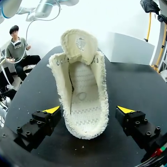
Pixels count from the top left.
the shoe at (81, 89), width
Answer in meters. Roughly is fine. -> About 0.08m.
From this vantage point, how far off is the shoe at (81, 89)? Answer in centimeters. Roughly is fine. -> 17cm or so.
